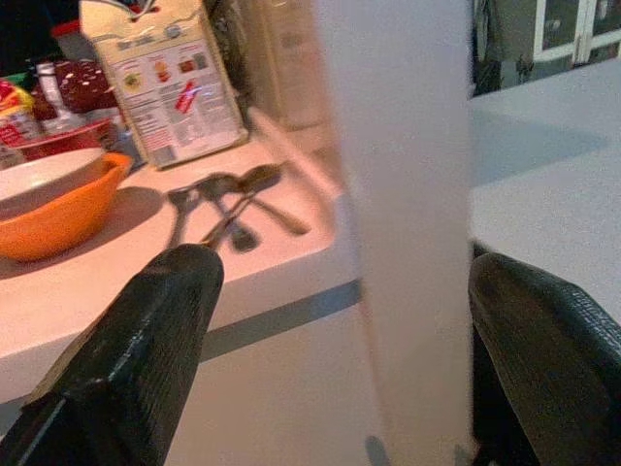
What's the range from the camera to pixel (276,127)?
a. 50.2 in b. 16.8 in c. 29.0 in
b.
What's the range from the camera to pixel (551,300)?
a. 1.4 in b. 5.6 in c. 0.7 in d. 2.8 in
d.
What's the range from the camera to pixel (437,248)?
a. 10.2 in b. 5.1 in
a.
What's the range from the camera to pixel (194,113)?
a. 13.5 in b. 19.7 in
b.
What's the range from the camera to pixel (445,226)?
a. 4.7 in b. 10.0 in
b.
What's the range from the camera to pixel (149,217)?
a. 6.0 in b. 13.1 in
b.
